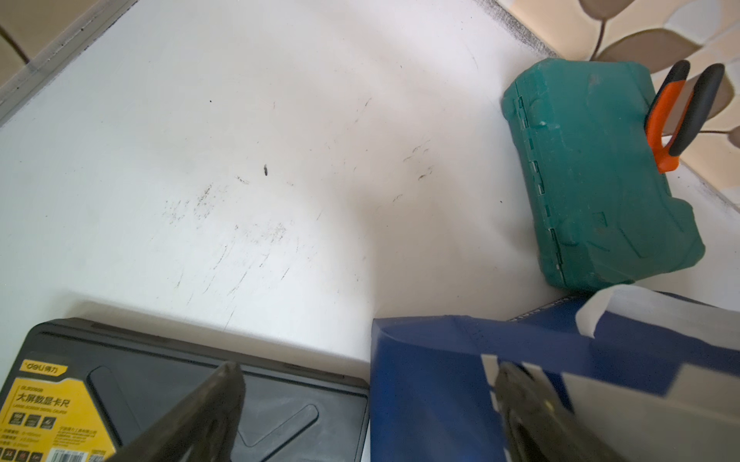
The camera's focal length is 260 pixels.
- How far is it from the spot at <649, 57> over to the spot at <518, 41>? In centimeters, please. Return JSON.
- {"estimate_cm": 17.4}
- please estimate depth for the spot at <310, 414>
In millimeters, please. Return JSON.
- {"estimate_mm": 210}
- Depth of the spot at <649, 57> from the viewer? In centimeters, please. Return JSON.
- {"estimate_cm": 34.8}
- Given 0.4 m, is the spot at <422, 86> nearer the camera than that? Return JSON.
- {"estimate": true}
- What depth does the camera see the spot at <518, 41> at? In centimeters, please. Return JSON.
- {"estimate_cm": 35.4}
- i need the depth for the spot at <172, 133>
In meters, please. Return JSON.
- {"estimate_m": 0.233}
